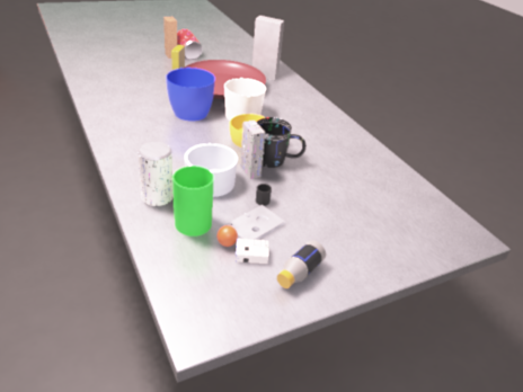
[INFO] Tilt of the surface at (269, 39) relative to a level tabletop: 90 degrees
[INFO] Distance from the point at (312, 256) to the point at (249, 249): 0.119 m
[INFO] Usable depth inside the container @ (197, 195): 0.110 m
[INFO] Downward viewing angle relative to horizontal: 37 degrees
